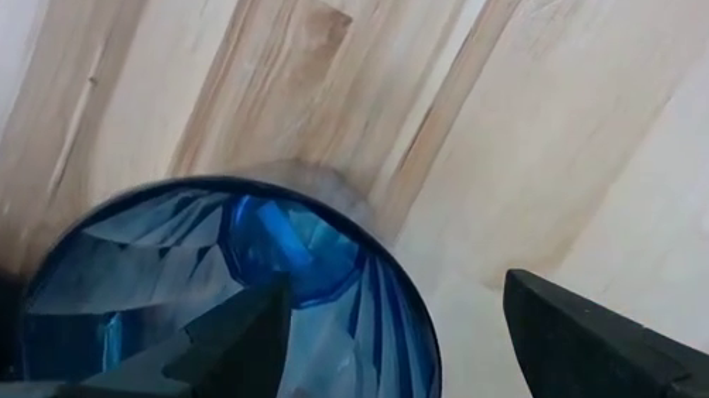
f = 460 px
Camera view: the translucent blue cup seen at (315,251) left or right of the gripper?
left
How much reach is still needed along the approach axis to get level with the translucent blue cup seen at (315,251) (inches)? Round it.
4
